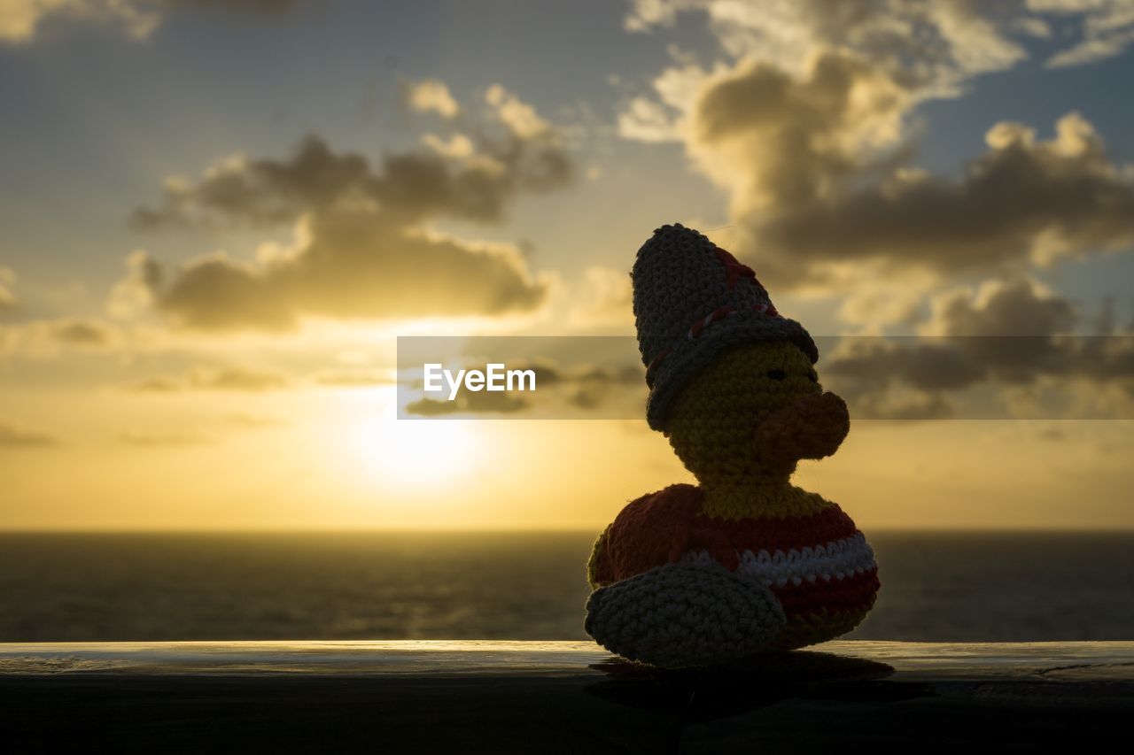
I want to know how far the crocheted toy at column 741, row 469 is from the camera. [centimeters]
50.6

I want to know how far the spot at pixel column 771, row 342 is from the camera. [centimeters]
51.6

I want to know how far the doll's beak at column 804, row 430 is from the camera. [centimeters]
49.1

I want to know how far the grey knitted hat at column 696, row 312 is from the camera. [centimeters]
51.3

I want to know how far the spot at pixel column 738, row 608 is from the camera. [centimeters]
45.4

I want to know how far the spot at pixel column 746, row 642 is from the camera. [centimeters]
45.3

